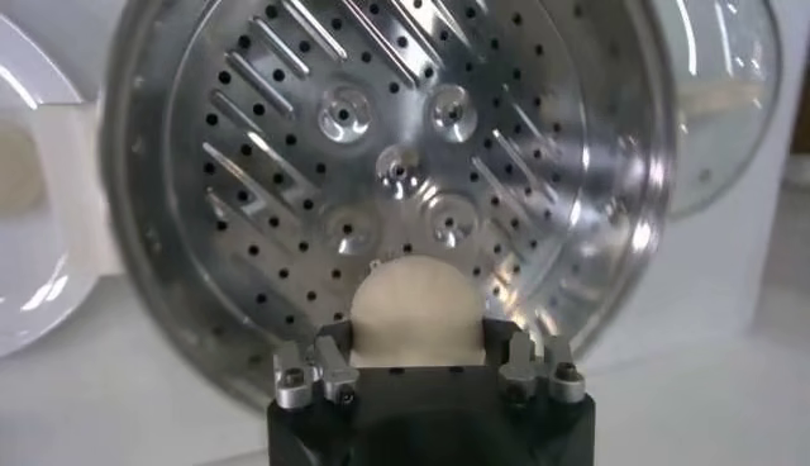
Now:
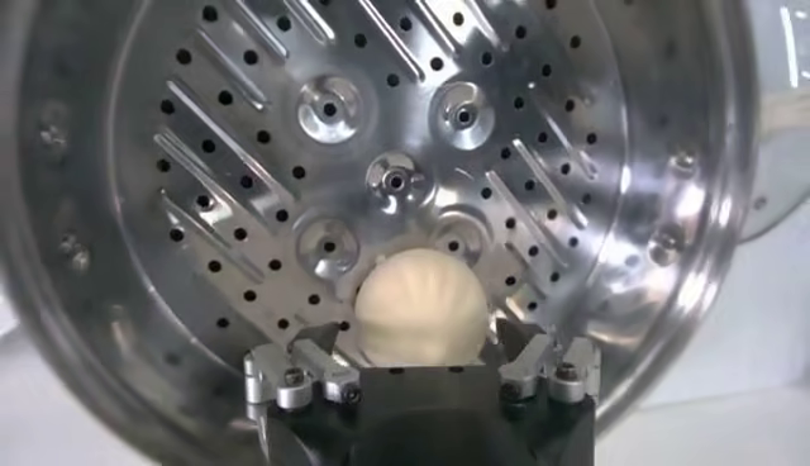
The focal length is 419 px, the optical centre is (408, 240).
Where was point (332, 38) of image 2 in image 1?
[343, 56]
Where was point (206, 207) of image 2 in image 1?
[246, 201]
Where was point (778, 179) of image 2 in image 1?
[719, 154]
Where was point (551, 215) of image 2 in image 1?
[527, 193]
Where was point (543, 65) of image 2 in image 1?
[514, 70]
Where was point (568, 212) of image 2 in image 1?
[541, 189]
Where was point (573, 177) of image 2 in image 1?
[544, 160]
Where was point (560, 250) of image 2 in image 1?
[536, 221]
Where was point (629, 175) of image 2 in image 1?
[588, 156]
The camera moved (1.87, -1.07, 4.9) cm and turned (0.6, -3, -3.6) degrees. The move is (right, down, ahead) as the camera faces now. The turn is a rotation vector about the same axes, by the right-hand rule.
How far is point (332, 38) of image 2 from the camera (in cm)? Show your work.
Match in image 1: (343, 56)
Lens distortion: small
Without the rotation = (343, 56) rotated by (-0.6, 3, 3.6) degrees = (377, 59)
Disparity in x = 377 - 332 = 45 px
Pixels from centre = 377 - 408 = -31 px
Depth = (focal length × move right - pixels from centre × move ahead) / disparity = (419 × 1.87 - (-31) × 4.9) / 45 = (783.53 - (-151.9)) / 45 = 935.43 / 45 = 20.8 cm
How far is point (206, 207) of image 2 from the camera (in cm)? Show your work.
Match in image 1: (246, 201)
Lens distortion: small
Without the rotation = (246, 201) rotated by (-0.6, 3, 3.6) degrees = (273, 197)
Disparity in x = 273 - 206 = 67 px
Pixels from centre = 273 - 408 = -135 px
Depth = (focal length × move right - pixels from centre × move ahead) / disparity = (419 × 1.87 - (-135) × 4.9) / 67 = (783.53 - (-661.5)) / 67 = 1445.03 / 67 = 21.6 cm
